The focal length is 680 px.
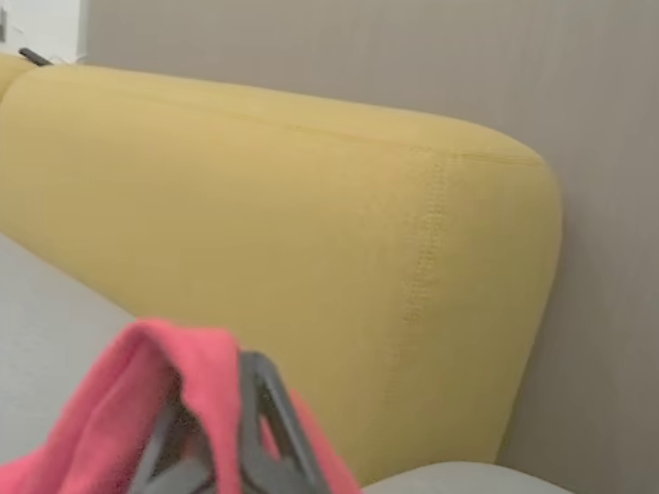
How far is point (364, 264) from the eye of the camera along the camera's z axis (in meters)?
0.74

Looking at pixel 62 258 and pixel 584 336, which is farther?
pixel 62 258

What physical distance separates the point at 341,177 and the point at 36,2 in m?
1.49

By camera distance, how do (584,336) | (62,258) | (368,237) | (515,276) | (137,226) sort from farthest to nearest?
(62,258)
(137,226)
(584,336)
(515,276)
(368,237)

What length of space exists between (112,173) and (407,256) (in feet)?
1.86

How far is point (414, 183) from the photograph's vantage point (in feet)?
2.38

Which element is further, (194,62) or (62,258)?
(194,62)

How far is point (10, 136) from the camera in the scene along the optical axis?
134.1 centimetres

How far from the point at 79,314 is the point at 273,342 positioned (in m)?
0.27

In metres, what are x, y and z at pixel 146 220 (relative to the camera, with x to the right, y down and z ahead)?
(-0.275, -0.040, 1.001)

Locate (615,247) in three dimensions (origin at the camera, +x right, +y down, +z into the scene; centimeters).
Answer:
(34.5, 0.3, 88.7)

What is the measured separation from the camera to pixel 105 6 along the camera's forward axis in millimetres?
1639

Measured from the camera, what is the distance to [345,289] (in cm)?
75.1

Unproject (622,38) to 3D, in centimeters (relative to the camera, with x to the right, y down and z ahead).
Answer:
(34.2, -24.4, 88.3)

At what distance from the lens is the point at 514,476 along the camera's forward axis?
69.2cm

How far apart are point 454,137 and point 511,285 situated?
0.603ft

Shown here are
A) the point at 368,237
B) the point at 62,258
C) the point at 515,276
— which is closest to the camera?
the point at 368,237

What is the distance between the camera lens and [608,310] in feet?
2.93

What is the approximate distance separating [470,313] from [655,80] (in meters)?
0.36

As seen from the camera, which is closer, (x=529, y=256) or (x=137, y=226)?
(x=529, y=256)

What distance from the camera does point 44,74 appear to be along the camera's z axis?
133.5cm

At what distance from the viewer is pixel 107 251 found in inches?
42.57

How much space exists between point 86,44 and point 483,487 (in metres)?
1.51
